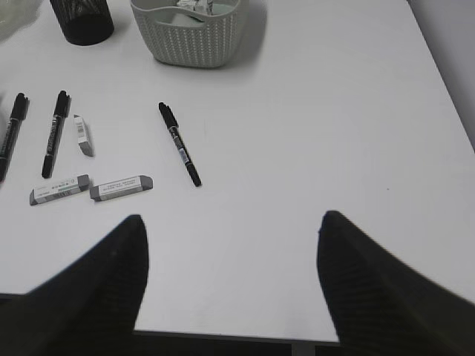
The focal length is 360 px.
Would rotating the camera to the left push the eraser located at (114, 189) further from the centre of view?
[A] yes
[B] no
[B]
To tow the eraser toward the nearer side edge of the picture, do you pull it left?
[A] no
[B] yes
[B]
